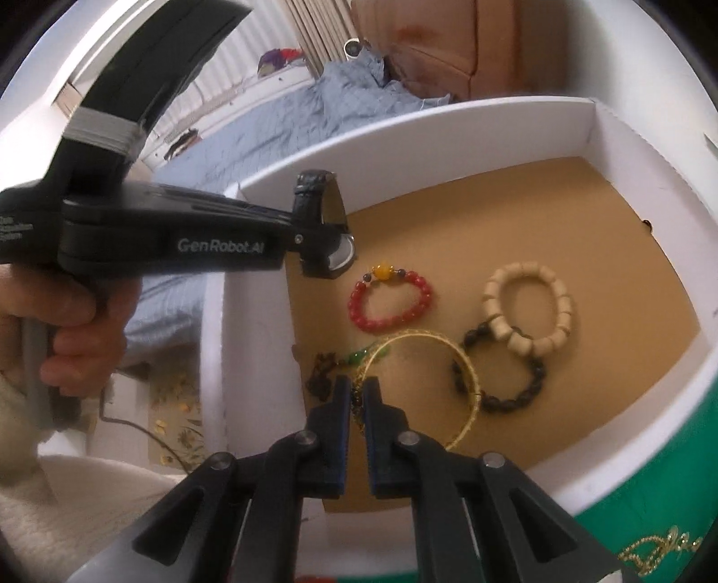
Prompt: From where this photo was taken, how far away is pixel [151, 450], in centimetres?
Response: Its depth is about 123.3 cm.

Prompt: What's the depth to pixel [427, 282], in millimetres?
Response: Looks like 235 mm.

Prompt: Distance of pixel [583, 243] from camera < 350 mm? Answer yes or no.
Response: yes

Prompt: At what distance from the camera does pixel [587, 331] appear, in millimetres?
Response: Roughly 169 mm from the viewpoint.

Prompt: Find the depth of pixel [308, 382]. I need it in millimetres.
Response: 225 mm, roughly.

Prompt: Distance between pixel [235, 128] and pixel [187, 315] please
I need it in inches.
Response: roughly 51.5 in

